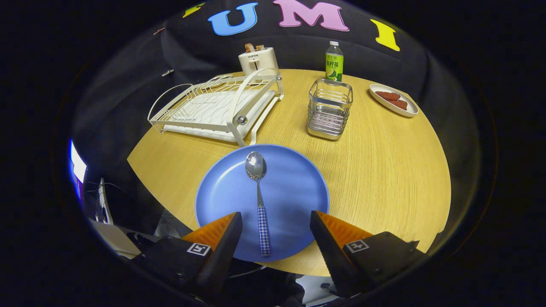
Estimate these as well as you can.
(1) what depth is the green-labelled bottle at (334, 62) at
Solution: 0.315 m, roughly.
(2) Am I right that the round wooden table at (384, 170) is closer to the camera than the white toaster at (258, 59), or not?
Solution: yes
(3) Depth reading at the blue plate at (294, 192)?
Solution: It's about 0.197 m away.
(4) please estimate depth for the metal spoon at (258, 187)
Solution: Somewhere near 0.210 m.
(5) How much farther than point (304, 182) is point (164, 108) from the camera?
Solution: 0.144 m behind.
